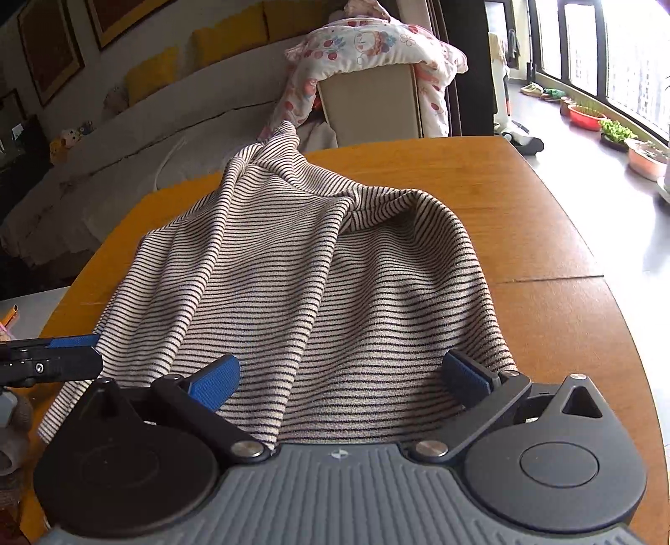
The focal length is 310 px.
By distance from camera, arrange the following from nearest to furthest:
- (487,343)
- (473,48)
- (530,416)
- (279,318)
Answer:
(530,416) < (487,343) < (279,318) < (473,48)

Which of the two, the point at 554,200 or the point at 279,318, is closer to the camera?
the point at 279,318

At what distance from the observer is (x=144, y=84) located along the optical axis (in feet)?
4.126

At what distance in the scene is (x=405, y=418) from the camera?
12.2 centimetres

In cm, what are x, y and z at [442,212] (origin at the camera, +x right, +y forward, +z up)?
(6.0, 17.3, 4.2)

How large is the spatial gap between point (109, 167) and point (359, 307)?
73.90 inches

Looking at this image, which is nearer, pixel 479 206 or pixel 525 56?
pixel 479 206

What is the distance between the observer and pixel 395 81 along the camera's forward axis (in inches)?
24.56

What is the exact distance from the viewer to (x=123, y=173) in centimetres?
108.7

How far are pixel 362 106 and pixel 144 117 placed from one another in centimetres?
141.6

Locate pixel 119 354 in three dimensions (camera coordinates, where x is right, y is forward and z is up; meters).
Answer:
(-0.146, 0.165, -0.047)

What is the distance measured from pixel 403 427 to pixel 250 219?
202mm

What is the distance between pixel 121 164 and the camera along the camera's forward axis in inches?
48.51

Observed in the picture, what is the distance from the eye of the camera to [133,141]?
1400 mm

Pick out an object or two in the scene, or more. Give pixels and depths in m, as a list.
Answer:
- sofa [168,126]: 1.345 m
- floral quilt [369,46]: 0.551 m
- sweater [318,294]: 0.171 m

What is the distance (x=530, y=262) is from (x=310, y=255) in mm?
152

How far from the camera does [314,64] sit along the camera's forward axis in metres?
0.579

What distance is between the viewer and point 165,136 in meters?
1.370
